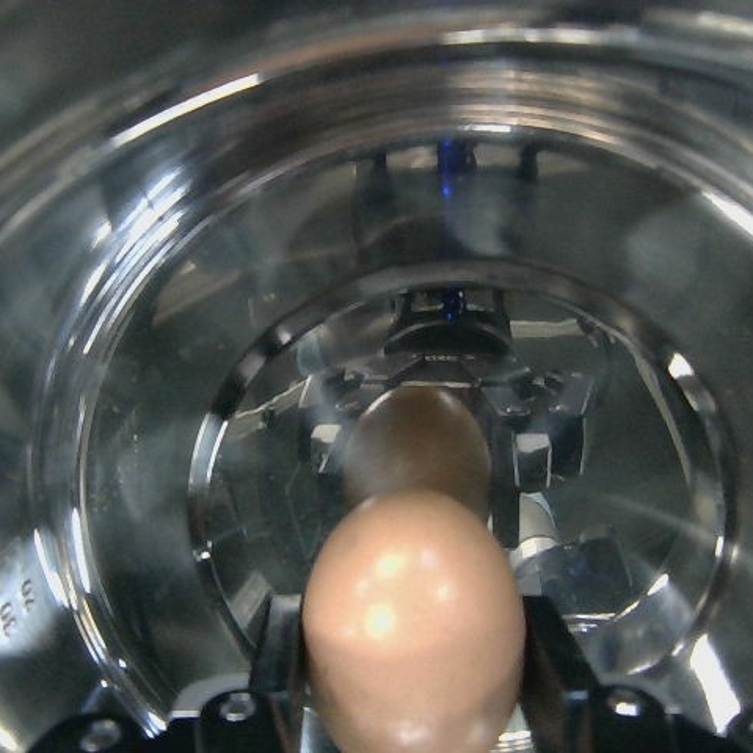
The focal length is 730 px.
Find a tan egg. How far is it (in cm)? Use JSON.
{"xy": [413, 604], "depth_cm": 12.7}
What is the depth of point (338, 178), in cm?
15.7
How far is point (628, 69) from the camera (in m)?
0.126
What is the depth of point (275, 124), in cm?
14.2
